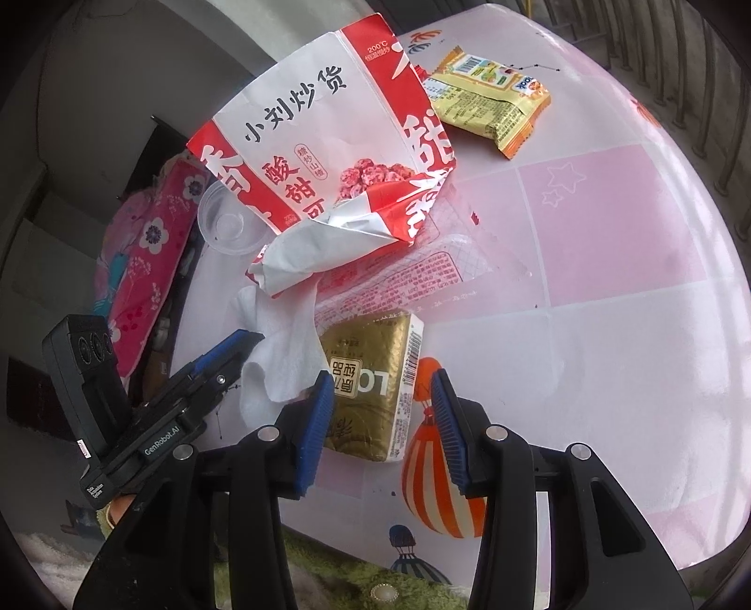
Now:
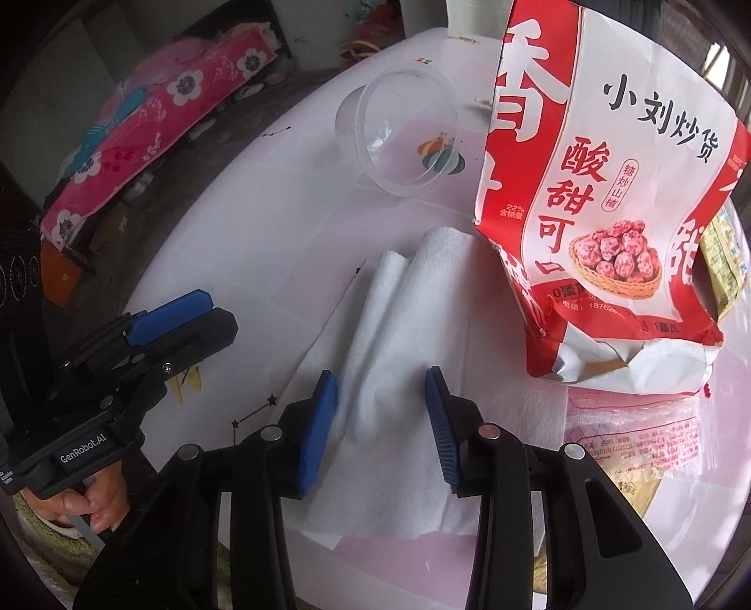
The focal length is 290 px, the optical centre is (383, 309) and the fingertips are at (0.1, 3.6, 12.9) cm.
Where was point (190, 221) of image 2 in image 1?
[181, 327]
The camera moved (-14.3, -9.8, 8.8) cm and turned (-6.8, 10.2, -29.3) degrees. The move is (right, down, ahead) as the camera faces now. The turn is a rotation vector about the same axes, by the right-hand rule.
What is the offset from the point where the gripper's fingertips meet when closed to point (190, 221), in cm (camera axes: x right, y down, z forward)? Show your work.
Match in image 1: (181, 327)
Lens distortion: too large to triangulate
Depth ~ 16.4 cm
Right of the camera ~ -13.6 cm
Down from the camera ~ -6.2 cm
Offset = (right, down, depth) - fingertips = (-13.6, -6.2, 16.4) - (0.1, 3.6, 12.9) = (-13.7, -9.8, 3.5) cm
If I closed now, would that point be between the fingertips? no
